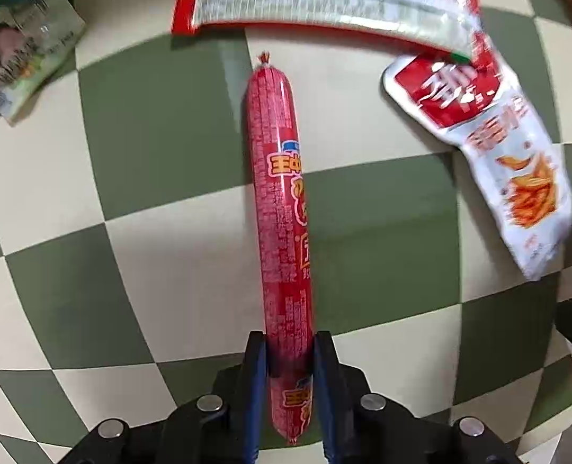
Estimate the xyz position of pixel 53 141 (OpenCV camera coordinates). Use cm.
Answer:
(-9.7, -4.0, 10.8)

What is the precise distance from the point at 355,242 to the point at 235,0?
0.103 m

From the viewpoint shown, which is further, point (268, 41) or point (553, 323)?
point (553, 323)

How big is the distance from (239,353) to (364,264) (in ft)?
0.208

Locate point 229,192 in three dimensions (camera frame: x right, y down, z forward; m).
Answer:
(-0.020, -0.014, 0.116)

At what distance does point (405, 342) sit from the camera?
5.10 inches

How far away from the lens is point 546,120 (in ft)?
0.370

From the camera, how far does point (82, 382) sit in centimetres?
13.1

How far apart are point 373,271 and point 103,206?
11.0 cm

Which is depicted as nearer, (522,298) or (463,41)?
(463,41)

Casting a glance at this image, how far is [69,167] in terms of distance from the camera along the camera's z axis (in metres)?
0.111

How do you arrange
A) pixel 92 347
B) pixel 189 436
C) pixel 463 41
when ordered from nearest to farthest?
pixel 189 436 → pixel 463 41 → pixel 92 347

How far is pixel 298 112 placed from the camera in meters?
0.111

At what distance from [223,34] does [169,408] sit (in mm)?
166

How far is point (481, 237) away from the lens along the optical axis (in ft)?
0.401

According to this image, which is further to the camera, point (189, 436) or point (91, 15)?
point (91, 15)

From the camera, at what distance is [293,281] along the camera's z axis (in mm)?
106

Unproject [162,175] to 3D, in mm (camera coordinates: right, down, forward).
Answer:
(-46, -21, 114)

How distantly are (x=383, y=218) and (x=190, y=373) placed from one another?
10.4cm

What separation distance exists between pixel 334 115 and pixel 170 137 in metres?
0.060

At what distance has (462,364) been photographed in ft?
0.441

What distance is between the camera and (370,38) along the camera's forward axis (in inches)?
4.17

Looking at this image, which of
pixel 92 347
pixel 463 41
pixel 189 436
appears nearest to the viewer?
pixel 189 436
